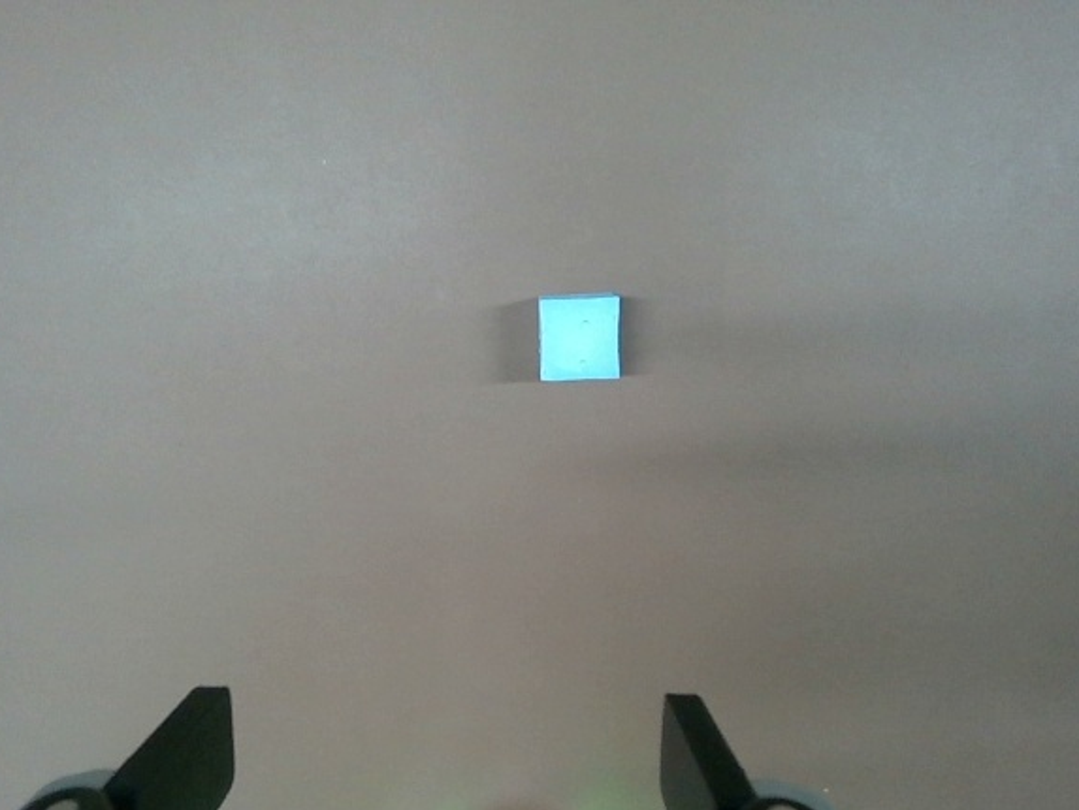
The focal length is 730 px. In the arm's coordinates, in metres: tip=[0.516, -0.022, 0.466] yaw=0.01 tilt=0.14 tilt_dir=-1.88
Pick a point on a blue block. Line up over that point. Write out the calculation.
Blue block: pixel (577, 324)
Where the gripper would land: (506, 409)
Offset right in the picture ≈ 0.055 m
Offset up in the picture ≈ 0.073 m
Picture right, in the arm's axes = (cos(yaw), sin(yaw)) = (cos(0.01), sin(0.01)) = (1.000, 0.010)
Picture up, in the arm's axes = (-sin(yaw), cos(yaw)) = (-0.010, 1.000)
Move = offset right · picture right + offset up · picture up = 0.055 · (1.000, 0.010) + 0.073 · (-0.010, 1.000) = (0.054, 0.074) m
Target = tip + move = (0.516, -0.022) + (0.054, 0.074) = (0.570, 0.052) m
Length of the move = √(0.054² + 0.074²) = 0.092 m
Lined up already (within 0.02 m)? 0.092 ≥ 0.02, so no
